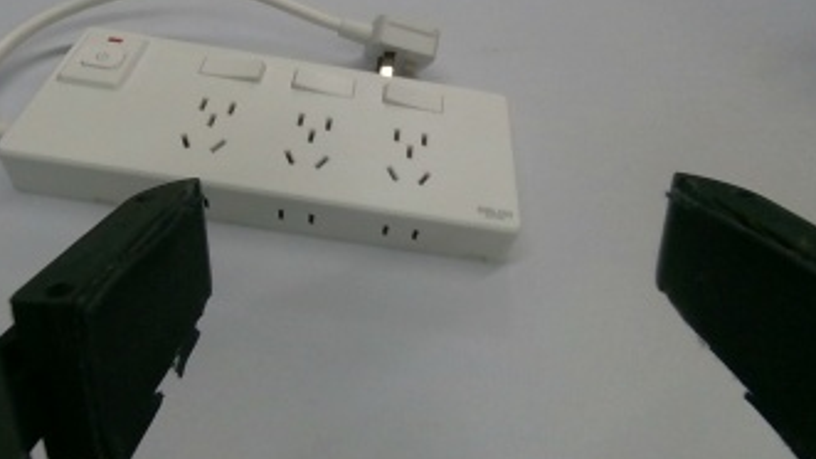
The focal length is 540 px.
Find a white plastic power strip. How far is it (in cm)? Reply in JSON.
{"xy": [336, 151], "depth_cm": 23.3}
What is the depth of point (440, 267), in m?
0.23
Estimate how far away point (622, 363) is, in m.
0.21
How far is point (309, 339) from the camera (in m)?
0.20
